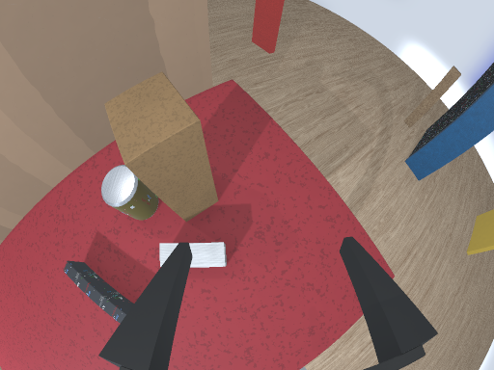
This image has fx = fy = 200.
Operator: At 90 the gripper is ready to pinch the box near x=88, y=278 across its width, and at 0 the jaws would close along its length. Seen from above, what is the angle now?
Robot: 26 degrees
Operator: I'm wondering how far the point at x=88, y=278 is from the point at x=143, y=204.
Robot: 195 millimetres
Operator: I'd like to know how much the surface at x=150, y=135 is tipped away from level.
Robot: 0 degrees
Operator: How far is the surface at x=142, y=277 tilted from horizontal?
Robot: 0 degrees
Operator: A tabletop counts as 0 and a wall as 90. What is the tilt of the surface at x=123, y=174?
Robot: 0 degrees
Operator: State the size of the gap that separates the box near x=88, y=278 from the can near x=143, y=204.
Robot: 156 millimetres
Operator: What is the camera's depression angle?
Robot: 68 degrees
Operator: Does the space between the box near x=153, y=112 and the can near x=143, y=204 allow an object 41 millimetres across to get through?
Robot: No
